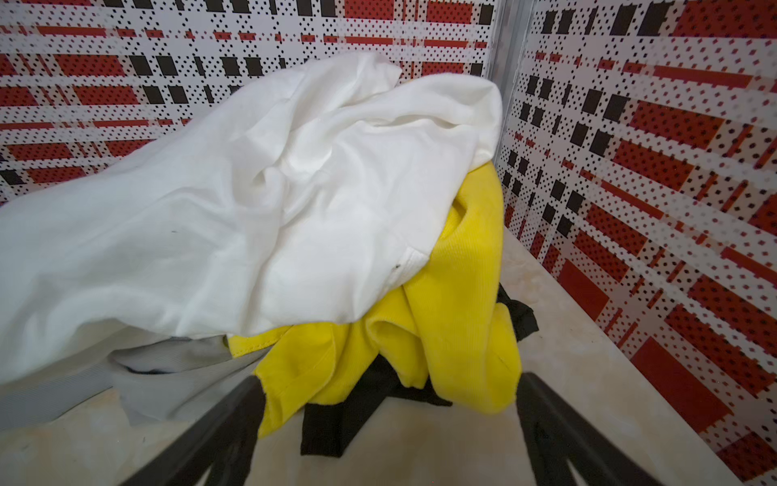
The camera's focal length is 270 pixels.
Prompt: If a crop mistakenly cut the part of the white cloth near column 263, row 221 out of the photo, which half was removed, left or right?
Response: left

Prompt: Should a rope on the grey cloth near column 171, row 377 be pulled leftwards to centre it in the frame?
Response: no

